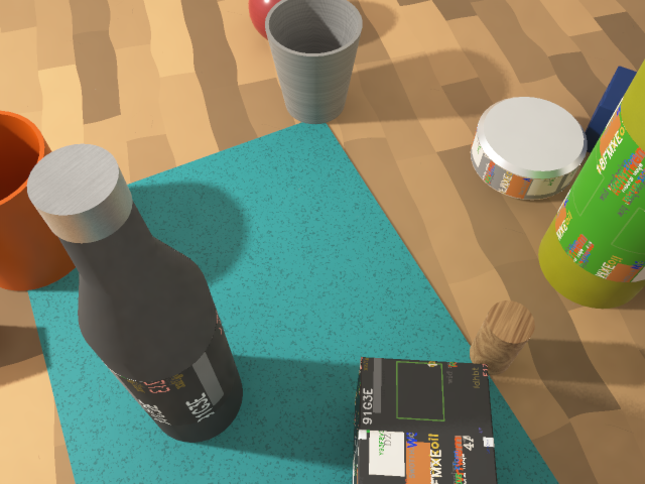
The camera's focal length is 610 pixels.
Find the depth of the cylinder located at (502, 336). (in cm) -> Roughly 36.1 centimetres from the viewpoint.
From the camera, how far is the can located at (527, 147) in cm? -> The depth is 46.6 centimetres.
How far does the point at (111, 165) lie from the point of view of this shot in cm? -> Around 20.5 centimetres.
As seen in the photo, which lies farther from the camera: the cup located at (313, 74) or the bottle located at (138, 296)? -> The cup sits farther back.
Tell me which of the point at (602, 48) and the point at (336, 328) sits nearer to the lens. -> I'd say the point at (336, 328).
Guess how far the point at (55, 280) is from the lens. (in cm) -> 44.3 centimetres.
